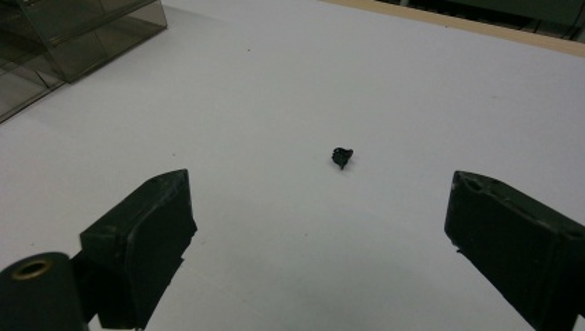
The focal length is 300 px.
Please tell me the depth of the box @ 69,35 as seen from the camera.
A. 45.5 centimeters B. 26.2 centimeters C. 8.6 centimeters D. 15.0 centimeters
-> B. 26.2 centimeters
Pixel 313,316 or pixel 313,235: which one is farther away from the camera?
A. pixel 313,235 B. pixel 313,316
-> A. pixel 313,235
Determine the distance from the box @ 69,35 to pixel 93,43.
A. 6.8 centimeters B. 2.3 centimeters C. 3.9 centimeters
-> B. 2.3 centimeters
